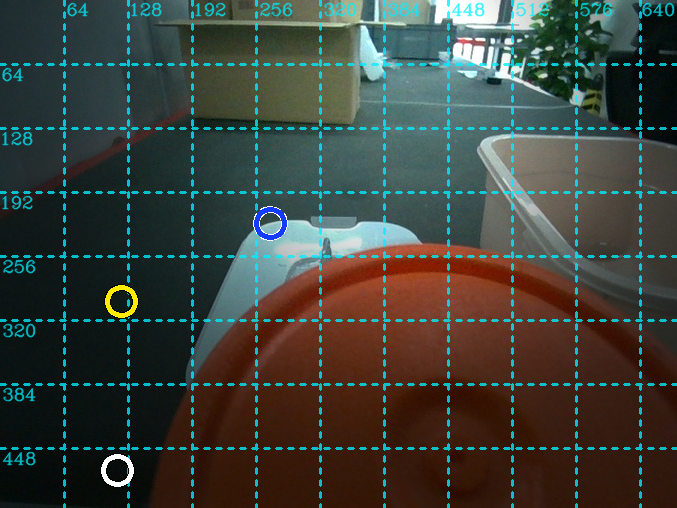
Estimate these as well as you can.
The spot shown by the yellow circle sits 47 cm from the camera.
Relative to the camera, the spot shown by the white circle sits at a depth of 30 cm.
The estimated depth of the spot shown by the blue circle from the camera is 60 cm.
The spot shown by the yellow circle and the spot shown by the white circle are 21 cm apart.
